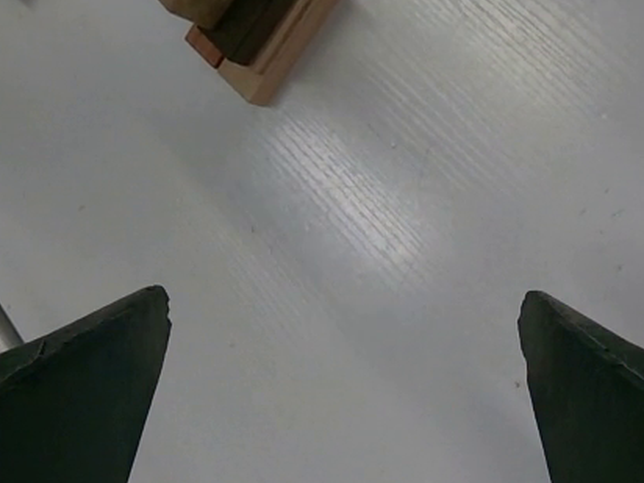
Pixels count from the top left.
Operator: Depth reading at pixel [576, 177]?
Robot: Around 26.4cm.
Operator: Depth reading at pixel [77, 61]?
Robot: Around 41.4cm.
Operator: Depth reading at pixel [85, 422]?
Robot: Around 11.1cm.
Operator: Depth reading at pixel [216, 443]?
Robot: Around 36.7cm.
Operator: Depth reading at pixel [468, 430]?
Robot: Around 29.2cm.
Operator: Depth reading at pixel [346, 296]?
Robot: Around 32.2cm.
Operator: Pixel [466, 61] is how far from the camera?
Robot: 28.6cm or so.
